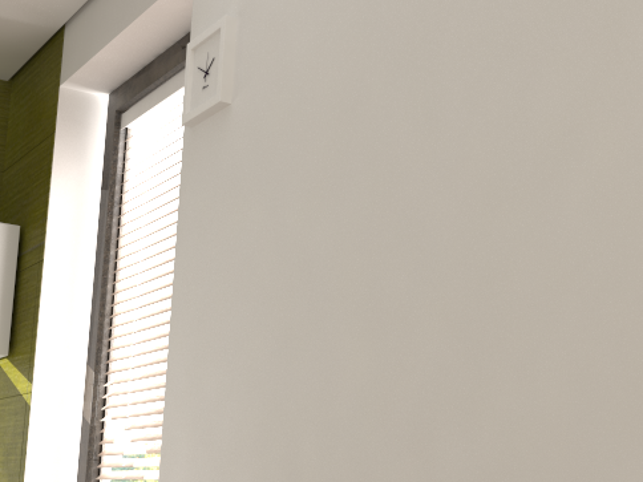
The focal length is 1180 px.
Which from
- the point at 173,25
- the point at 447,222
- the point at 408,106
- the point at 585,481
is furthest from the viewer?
the point at 173,25

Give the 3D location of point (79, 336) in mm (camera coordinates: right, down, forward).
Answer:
(-756, 297, 3625)

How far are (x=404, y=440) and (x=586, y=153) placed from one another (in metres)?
0.48

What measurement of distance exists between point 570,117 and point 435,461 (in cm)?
49

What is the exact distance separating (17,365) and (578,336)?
2.61 meters

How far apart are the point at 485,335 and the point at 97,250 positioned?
2297 mm

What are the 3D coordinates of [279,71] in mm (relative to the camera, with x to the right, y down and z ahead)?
(-78, -310, 2184)

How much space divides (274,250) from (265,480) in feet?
1.33

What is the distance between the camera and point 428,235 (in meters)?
1.70

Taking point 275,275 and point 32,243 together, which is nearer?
point 275,275

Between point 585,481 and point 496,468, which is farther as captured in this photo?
point 496,468

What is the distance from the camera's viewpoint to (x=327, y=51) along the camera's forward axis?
2.04 meters

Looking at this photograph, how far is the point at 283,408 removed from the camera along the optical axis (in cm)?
197

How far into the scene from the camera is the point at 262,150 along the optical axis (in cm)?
219

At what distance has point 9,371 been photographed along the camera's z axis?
3733 millimetres

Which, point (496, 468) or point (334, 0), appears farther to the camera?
point (334, 0)

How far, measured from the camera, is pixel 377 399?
5.69 ft

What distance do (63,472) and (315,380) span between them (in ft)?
6.11

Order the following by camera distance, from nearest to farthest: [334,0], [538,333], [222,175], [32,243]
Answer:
[538,333] < [334,0] < [222,175] < [32,243]

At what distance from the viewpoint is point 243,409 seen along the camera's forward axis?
209 cm

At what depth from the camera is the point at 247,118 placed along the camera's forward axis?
2265mm

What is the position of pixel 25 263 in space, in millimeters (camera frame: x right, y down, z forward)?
(-955, 72, 3759)

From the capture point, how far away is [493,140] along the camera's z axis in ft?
5.28
